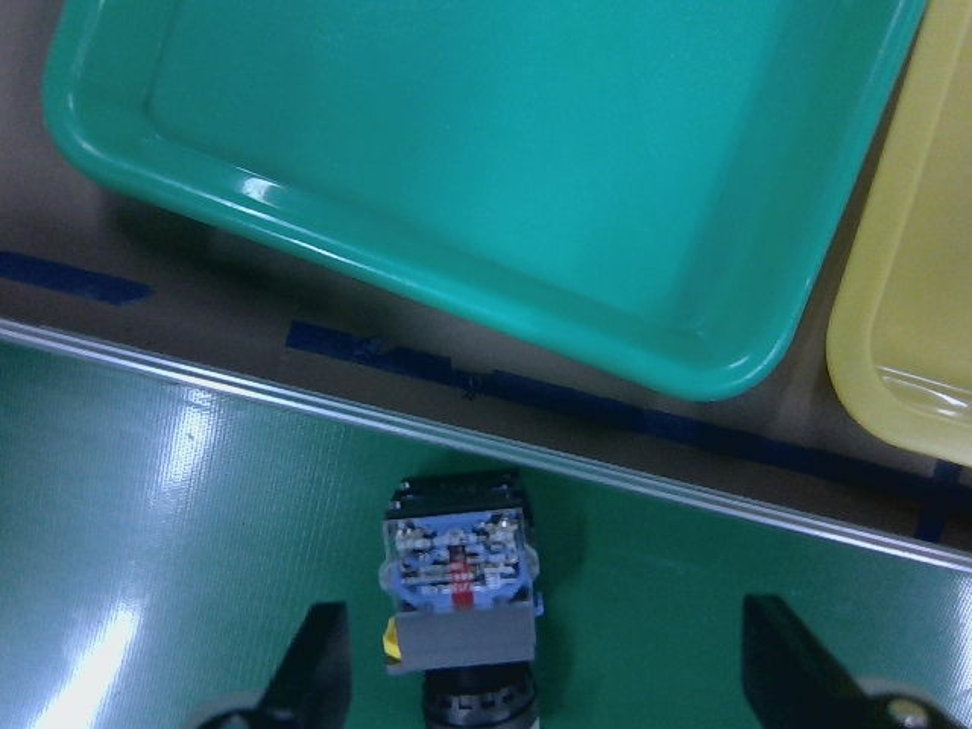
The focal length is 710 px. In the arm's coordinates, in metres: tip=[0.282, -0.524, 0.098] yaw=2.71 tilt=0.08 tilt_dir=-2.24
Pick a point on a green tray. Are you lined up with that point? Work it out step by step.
Green tray: pixel (612, 183)
Spot straight below the gripper: (536, 598)
Error right in the picture ≈ 0.035 m
Error up in the picture ≈ 0.116 m
Picture right, in the arm's axes = (cos(yaw), sin(yaw)) = (cos(2.71), sin(2.71)) = (-0.908, 0.418)
Picture up, in the arm's axes = (-sin(yaw), cos(yaw)) = (-0.418, -0.908)
Move = error right · picture right + error up · picture up = 0.035 · (-0.908, 0.418) + 0.116 · (-0.418, -0.908) = (-0.080, -0.091) m
Target = tip + move = (0.282, -0.524) + (-0.080, -0.091) = (0.202, -0.615) m
Length of the move = √((-0.080)² + (-0.091)²) = 0.121 m
Lined up (within 0.02 m)? 0.121 ≥ 0.02, so no
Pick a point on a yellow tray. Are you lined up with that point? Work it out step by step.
Yellow tray: pixel (899, 337)
Spot straight below the gripper: (536, 598)
Error right in the picture ≈ 0.138 m
Error up in the picture ≈ 0.060 m
Picture right, in the arm's axes = (cos(yaw), sin(yaw)) = (cos(2.71), sin(2.71)) = (-0.908, 0.418)
Picture up, in the arm's axes = (-sin(yaw), cos(yaw)) = (-0.418, -0.908)
Move = error right · picture right + error up · picture up = 0.138 · (-0.908, 0.418) + 0.060 · (-0.418, -0.908) = (-0.150, 0.003) m
Target = tip + move = (0.282, -0.524) + (-0.150, 0.003) = (0.132, -0.521) m
Length of the move = √((-0.150)² + 0.003²) = 0.150 m
Lined up (within 0.02 m)? 0.150 ≥ 0.02, so no
